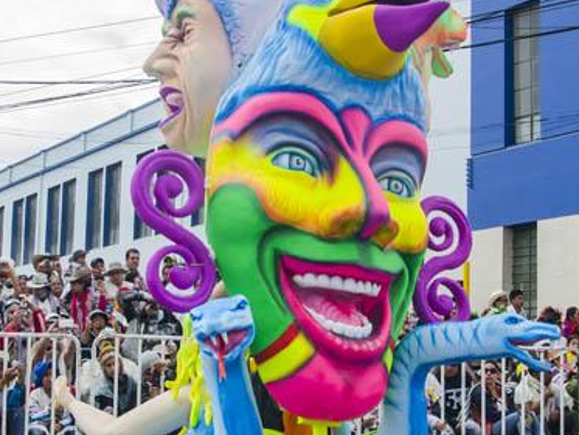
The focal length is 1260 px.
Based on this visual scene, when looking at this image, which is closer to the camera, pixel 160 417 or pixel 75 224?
pixel 160 417

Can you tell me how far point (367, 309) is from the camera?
6.58 metres

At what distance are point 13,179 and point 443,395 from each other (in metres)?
37.9

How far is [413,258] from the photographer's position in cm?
681

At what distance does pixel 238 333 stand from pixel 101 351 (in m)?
4.72

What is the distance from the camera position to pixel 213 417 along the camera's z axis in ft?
21.1

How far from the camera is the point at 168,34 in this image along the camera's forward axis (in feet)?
23.6

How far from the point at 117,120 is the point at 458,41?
29876mm

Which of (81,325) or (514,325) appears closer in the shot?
(514,325)

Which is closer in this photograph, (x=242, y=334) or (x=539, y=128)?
(x=242, y=334)

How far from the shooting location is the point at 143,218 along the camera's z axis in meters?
6.98

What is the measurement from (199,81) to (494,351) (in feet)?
7.07

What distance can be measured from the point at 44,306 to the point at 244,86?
20.5 feet

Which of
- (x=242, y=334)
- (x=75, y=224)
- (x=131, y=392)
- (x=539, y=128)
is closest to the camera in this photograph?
(x=242, y=334)

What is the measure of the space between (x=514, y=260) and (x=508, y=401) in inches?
334

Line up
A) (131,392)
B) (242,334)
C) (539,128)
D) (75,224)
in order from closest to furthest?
(242,334), (131,392), (539,128), (75,224)

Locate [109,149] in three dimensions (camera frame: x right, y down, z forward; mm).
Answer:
(-5335, -1998, 37175)

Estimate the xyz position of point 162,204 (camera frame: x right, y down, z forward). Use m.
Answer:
(-0.70, -0.07, 6.86)

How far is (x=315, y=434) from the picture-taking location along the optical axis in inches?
259

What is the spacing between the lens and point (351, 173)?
6.51 metres

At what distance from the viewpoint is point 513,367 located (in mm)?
11554

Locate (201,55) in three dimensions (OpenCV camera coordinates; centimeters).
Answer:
(-49, -89, 694)

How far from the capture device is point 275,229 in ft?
21.0
